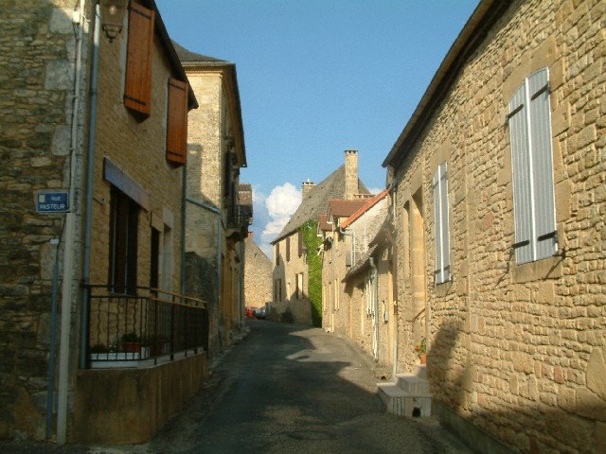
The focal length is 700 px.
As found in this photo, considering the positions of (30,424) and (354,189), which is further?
(354,189)

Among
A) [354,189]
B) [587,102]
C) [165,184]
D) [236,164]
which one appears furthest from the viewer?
[354,189]

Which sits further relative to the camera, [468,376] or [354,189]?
[354,189]

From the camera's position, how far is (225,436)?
840 cm

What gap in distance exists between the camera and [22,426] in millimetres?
7285

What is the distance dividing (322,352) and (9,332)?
13854 mm

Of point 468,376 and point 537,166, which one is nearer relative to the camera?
point 537,166

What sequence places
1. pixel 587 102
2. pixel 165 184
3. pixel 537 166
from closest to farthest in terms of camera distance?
pixel 587 102
pixel 537 166
pixel 165 184

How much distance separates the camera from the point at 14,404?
7.34m

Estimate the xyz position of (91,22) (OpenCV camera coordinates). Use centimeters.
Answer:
(-246, -239, 814)

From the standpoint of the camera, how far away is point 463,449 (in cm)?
792

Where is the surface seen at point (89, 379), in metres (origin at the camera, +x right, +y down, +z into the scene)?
(-2.29, 1.64, 7.51)

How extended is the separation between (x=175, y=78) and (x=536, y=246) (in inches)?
369

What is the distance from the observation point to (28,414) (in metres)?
7.32

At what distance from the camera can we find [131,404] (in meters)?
7.54

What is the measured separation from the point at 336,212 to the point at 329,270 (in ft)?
12.5

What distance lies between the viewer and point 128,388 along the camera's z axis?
755 centimetres

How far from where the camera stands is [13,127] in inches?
310

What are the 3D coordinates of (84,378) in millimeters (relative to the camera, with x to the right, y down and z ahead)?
(-2344, 1632, 7508)

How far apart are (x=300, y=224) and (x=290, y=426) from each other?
3403 cm

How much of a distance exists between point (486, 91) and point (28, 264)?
212 inches

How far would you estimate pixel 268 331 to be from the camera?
31344 millimetres

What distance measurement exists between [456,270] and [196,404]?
452 cm
